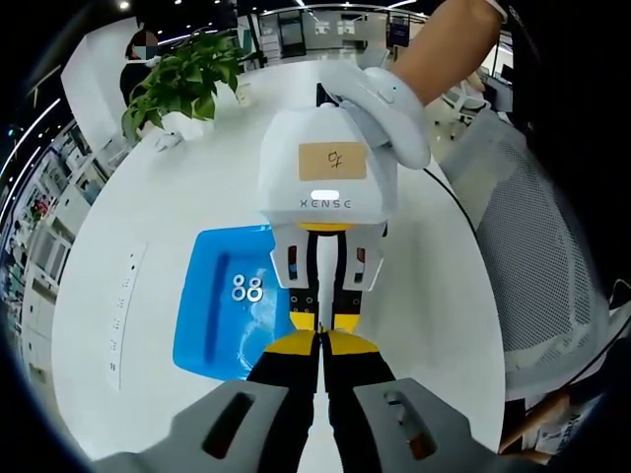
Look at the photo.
[request] Tell me how much more distant the surface at 315,258 is than the surface at 353,110.
(A) 3.3 centimetres
(B) 9.1 centimetres
(C) 5.5 centimetres
(D) 2.0 centimetres
[reply] (B)
[request] The surface at 198,204: more than 80 centimetres from the lens or not?
(A) Yes
(B) No
[reply] (B)
[request] Compute the depth of the surface at 355,157 in camera coordinates.
(A) 7.5 centimetres
(B) 22.8 centimetres
(C) 13.1 centimetres
(D) 39.9 centimetres
[reply] (A)
[request] depth of the surface at 299,63
(A) 57.6 centimetres
(B) 112.7 centimetres
(C) 29.4 centimetres
(D) 15.0 centimetres
[reply] (B)
[request] how far the surface at 355,157 from the surface at 299,63
(A) 109.2 centimetres
(B) 163.8 centimetres
[reply] (B)
[request] How far is the surface at 268,290 to the surface at 198,204?
(A) 35.4 centimetres
(B) 22.9 centimetres
[reply] (B)
